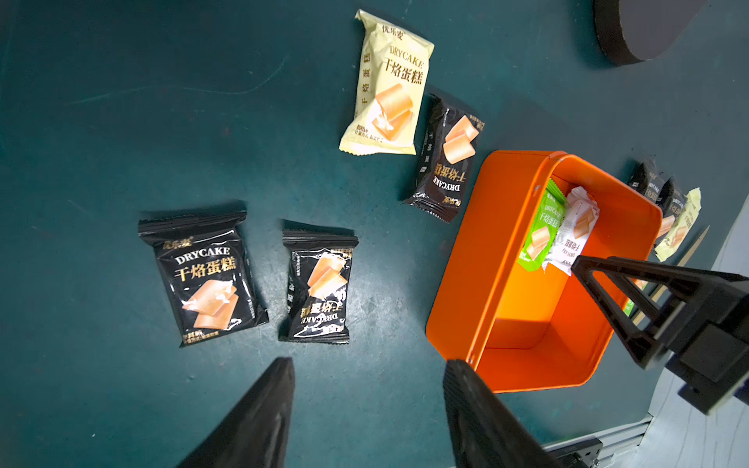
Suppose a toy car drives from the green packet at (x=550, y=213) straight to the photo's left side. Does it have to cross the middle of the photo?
Yes.
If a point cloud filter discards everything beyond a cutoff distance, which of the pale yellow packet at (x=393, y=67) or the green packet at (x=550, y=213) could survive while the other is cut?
The pale yellow packet.
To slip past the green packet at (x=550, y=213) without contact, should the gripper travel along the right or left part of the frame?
Left.
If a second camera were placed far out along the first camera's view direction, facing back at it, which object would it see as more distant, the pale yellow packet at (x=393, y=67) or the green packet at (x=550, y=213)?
The pale yellow packet.
